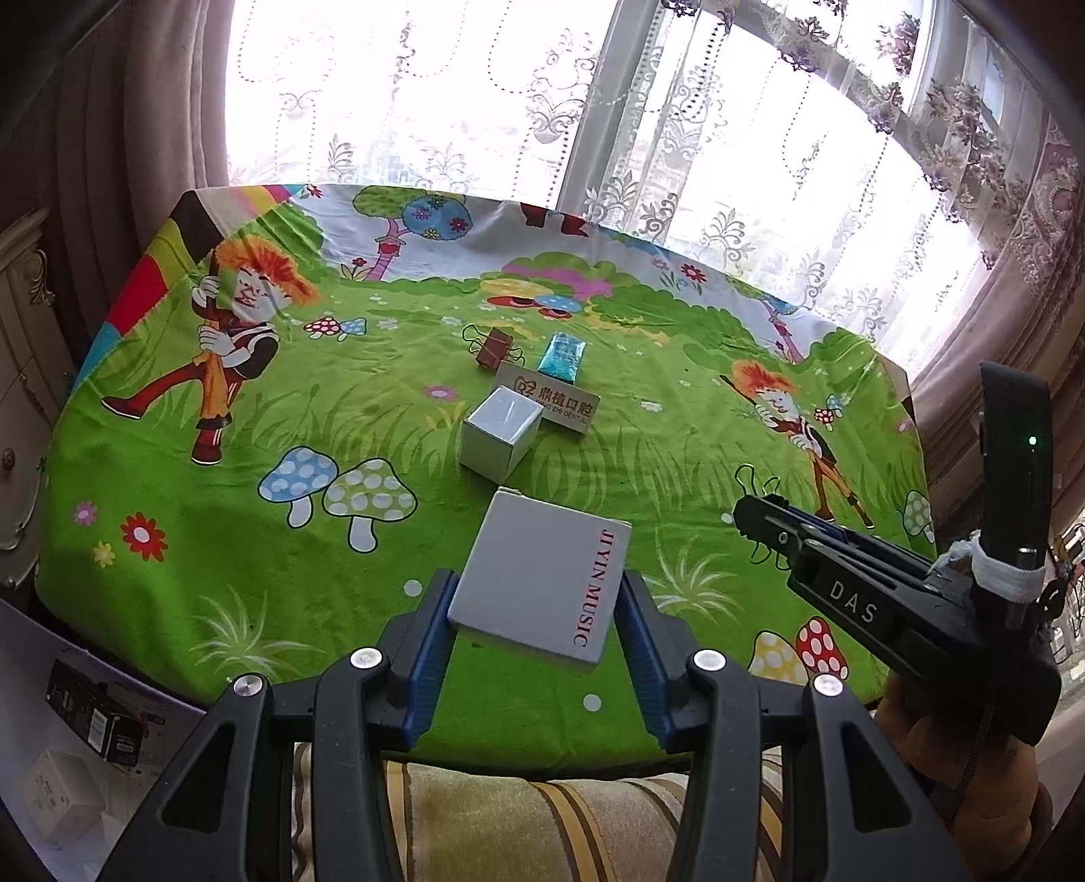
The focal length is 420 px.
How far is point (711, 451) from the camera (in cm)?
34.7
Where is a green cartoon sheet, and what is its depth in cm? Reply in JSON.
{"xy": [284, 350], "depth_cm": 31.2}
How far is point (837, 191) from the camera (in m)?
0.478
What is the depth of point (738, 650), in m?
0.226
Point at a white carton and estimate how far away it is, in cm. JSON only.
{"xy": [540, 580], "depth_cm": 10.4}
